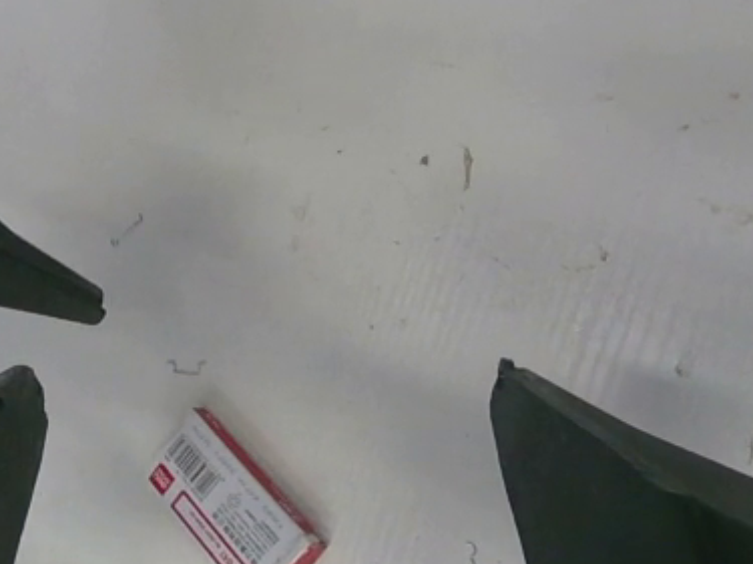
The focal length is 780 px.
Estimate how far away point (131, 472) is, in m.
0.340
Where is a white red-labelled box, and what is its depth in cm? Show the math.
Location: (262, 544)
Edges: (197, 542), (270, 476)
Size in pixels = sqrt((270 - 197)^2 + (542 - 476)^2) = 98 px
True size: about 3.9 cm
Depth = focal length * true size / size in pixels = 780 * 3.9 / 98 = 31.0 cm
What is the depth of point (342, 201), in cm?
30.4
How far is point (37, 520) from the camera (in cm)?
36.3
